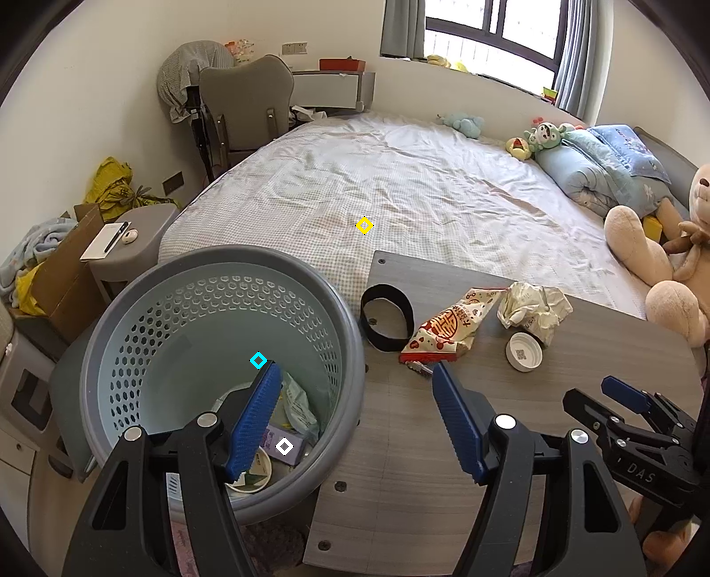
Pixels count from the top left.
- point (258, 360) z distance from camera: 15.4 inches
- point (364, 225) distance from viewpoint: 20.2 inches
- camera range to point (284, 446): 12.8 inches
